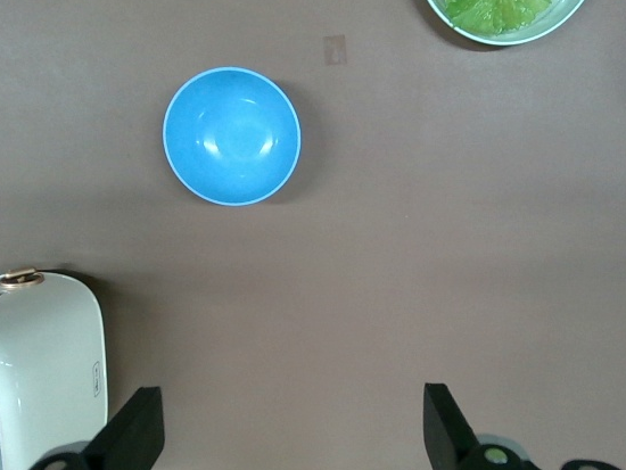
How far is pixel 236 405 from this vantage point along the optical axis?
0.566 meters

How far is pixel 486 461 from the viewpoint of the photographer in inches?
4.01

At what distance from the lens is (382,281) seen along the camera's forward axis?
0.531 meters

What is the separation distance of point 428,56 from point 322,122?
135 millimetres

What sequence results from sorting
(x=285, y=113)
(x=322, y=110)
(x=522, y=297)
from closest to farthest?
1. (x=285, y=113)
2. (x=322, y=110)
3. (x=522, y=297)

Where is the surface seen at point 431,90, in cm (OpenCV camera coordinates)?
(13.1, -15.9, 47.9)

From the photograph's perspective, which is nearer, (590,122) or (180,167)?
(180,167)

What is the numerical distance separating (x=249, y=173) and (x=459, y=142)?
23.8 cm

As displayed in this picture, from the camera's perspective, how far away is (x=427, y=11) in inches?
18.09

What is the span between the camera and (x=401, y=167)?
19.63 inches

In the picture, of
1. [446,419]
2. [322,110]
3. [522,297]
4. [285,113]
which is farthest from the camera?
[522,297]

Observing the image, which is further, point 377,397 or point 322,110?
point 377,397

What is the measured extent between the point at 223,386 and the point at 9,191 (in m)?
0.334

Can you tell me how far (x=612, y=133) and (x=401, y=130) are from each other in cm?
24.9

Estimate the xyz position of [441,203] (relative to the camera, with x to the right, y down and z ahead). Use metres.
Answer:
(0.149, -0.037, 0.510)

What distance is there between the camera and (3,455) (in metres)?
0.379

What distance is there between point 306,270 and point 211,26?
0.286 meters

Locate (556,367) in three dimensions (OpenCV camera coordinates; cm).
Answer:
(31.6, 17.2, 56.6)

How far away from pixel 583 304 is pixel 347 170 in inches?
13.59

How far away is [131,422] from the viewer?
12.8 centimetres

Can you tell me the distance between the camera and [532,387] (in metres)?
0.572

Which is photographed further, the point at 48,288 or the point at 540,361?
the point at 540,361

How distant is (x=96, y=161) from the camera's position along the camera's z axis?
48.7 cm
